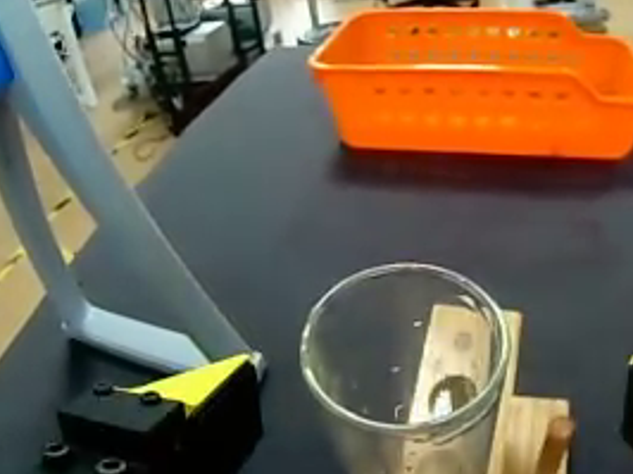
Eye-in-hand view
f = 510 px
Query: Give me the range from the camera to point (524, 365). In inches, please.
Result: Estimated at 10.2 in.
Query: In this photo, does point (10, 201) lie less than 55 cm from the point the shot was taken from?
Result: yes
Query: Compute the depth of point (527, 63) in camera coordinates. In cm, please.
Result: Depth: 46.1 cm.
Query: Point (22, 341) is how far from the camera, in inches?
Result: It's roughly 13.8 in from the lens.
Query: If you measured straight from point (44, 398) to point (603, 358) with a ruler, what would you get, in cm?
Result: approx 36.1 cm
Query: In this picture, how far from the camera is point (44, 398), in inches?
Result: Estimated at 12.1 in.
